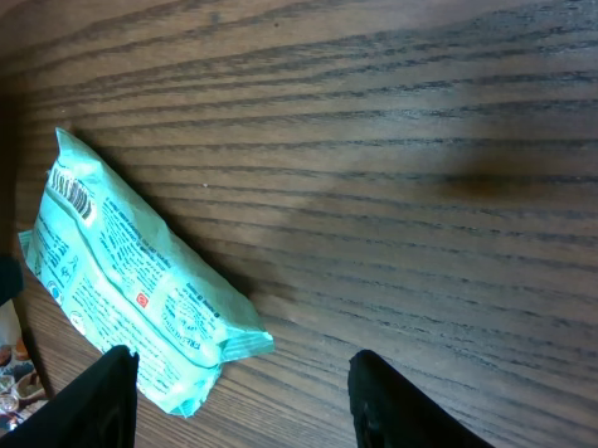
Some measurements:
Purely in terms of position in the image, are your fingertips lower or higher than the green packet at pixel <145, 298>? Lower.
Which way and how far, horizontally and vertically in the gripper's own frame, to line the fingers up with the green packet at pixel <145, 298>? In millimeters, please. Left 43mm / down 22mm.
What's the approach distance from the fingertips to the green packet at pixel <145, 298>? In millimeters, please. Roughly 59mm.
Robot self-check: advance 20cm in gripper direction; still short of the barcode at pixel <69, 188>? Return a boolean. False
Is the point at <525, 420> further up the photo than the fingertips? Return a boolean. False.
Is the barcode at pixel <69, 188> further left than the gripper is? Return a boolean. True
